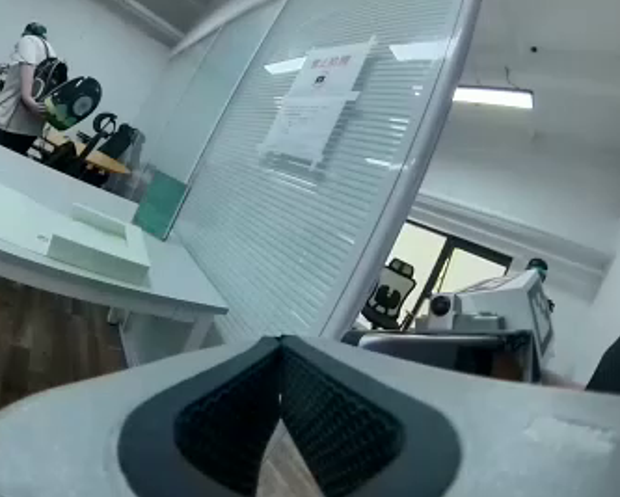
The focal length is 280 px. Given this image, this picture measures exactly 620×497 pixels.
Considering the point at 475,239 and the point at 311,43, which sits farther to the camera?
the point at 475,239

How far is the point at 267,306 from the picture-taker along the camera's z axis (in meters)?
0.816

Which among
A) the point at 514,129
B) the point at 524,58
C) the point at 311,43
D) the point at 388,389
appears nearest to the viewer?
the point at 388,389

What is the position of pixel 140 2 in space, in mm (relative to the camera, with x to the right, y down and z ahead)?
(-2533, -3627, 2774)

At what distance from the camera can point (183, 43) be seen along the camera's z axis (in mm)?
3165

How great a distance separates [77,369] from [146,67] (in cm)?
464.9

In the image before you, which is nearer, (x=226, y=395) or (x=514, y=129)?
(x=226, y=395)

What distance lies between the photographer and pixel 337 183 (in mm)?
758

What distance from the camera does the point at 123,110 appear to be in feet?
11.860

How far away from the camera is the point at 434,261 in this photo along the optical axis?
12.207 ft

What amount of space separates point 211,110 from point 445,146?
132.37 inches

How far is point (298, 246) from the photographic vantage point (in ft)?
2.617

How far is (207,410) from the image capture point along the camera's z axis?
0.072 metres

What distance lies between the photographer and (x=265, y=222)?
0.914m

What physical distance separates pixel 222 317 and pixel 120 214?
65.9cm

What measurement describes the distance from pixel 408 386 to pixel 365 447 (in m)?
0.021

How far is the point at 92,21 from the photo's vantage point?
2751 millimetres

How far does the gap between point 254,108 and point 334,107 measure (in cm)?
52.6

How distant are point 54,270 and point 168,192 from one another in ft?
2.064

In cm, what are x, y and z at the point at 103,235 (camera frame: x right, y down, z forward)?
(-65.8, -2.1, 76.9)

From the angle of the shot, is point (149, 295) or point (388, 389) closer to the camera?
point (388, 389)

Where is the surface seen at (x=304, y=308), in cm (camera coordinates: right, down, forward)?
(-1.4, 15.5, 73.2)

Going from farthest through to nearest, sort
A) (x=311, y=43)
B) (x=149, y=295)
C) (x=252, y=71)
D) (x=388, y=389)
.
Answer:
(x=252, y=71), (x=311, y=43), (x=149, y=295), (x=388, y=389)
